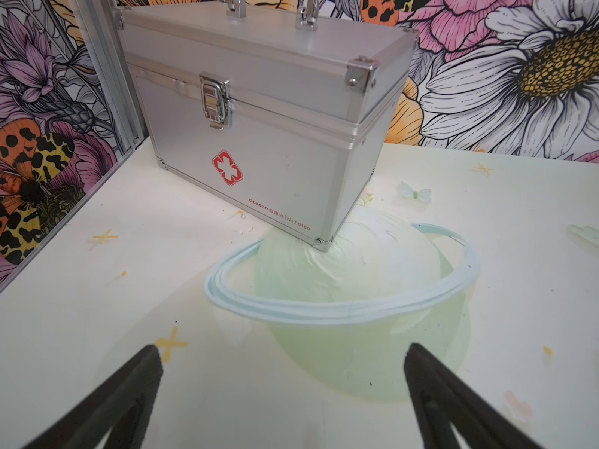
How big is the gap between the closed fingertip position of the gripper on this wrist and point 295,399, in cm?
9.7

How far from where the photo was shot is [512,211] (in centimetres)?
33.8

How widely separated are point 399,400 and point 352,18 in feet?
1.292

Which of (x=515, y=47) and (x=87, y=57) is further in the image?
(x=515, y=47)

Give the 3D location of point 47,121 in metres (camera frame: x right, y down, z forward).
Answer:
(-0.300, -0.115, 0.279)

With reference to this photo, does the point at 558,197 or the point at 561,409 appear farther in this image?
the point at 558,197

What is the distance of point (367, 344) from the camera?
20.2 cm

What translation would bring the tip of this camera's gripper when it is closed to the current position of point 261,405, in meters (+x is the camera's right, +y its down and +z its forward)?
(-0.020, 0.063, 0.071)

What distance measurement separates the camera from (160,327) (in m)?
0.191

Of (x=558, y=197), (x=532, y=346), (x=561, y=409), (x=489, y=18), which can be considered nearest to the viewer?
(x=561, y=409)

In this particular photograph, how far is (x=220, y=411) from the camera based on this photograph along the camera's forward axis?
0.162 m

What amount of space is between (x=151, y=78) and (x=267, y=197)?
6.14 inches

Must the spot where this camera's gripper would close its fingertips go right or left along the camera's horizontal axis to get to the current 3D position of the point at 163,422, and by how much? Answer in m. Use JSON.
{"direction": "left", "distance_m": 0.079}

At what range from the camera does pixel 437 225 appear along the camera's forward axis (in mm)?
306

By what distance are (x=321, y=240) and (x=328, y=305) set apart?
0.057 meters

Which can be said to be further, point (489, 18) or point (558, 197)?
point (558, 197)

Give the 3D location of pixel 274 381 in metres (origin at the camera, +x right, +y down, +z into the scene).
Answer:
(-0.018, 0.102, 0.177)

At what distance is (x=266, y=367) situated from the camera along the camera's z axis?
18.2cm

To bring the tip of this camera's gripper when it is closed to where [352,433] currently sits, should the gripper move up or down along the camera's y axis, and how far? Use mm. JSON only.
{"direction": "down", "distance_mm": 75}

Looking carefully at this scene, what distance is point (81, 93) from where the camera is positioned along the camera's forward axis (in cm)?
30.9

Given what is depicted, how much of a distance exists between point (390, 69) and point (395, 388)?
210mm

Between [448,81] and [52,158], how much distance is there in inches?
21.36

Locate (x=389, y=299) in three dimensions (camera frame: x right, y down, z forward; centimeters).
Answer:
(7.9, 6.2, 23.1)

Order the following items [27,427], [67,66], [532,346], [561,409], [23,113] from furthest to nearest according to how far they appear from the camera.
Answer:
[67,66]
[23,113]
[532,346]
[561,409]
[27,427]

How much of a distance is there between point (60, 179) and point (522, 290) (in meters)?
0.524

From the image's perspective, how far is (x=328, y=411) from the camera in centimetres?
16.9

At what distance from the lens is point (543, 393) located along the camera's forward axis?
193 millimetres
